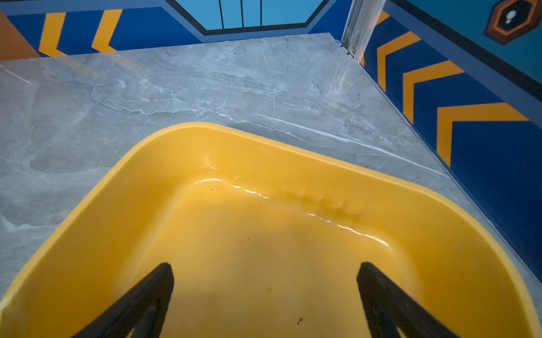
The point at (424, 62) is 2.7cm above the table.
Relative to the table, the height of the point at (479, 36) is 7.8cm.
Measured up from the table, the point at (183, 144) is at 5.0cm.
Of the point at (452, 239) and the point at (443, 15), the point at (452, 239) is lower.
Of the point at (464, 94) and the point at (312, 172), the point at (312, 172) is higher.
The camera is 17.7cm above the table.
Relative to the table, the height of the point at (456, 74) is 3.9cm.
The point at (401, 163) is 0.0cm above the table.
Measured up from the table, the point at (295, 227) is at 0.0cm.
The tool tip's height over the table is 7.1cm.
